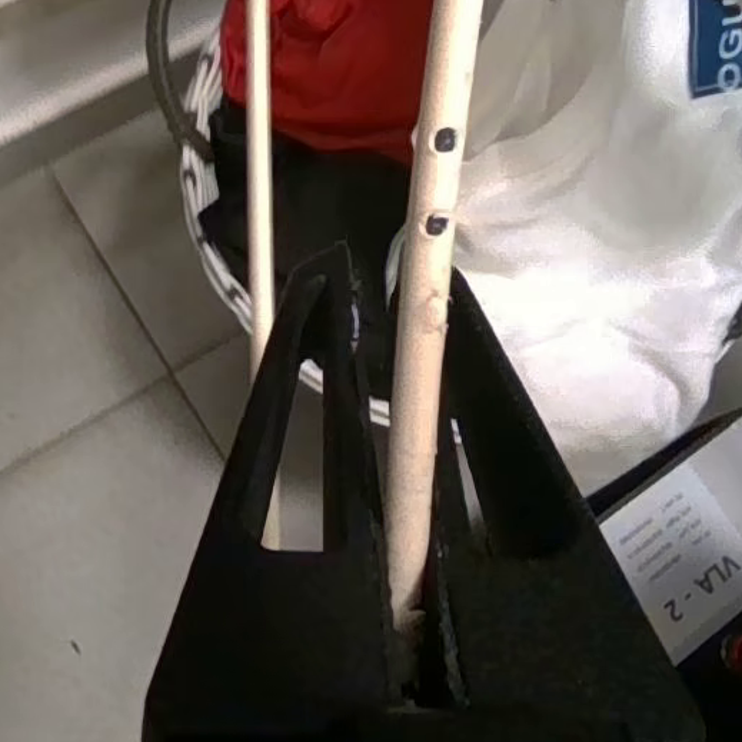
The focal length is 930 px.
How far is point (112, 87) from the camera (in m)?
0.88
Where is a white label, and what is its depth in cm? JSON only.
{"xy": [692, 565], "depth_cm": 62.2}
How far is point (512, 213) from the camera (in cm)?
51.1
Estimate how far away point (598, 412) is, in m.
0.54
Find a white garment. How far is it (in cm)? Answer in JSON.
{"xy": [635, 126], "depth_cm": 51.8}
